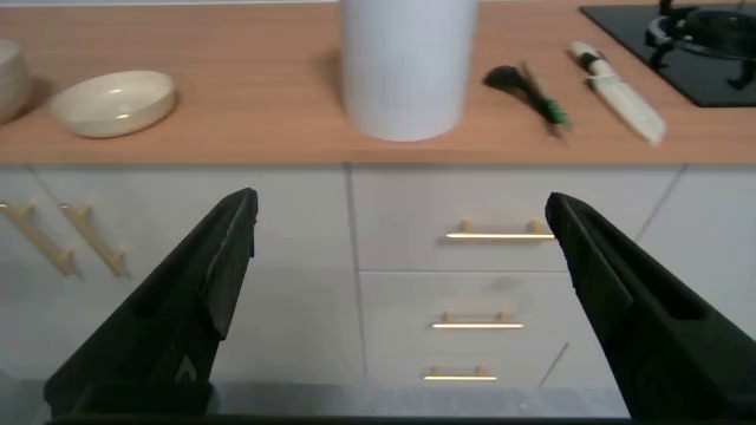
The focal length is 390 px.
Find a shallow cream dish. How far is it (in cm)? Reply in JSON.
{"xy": [115, 100], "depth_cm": 48.0}
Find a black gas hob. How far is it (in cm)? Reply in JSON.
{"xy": [684, 34], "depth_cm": 57.6}
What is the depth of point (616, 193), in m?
0.465
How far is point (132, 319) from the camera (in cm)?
7.4
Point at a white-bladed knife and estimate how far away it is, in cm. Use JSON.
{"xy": [616, 91], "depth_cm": 44.9}
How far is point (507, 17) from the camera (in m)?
0.626
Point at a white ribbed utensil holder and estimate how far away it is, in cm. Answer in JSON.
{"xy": [406, 65], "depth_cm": 37.1}
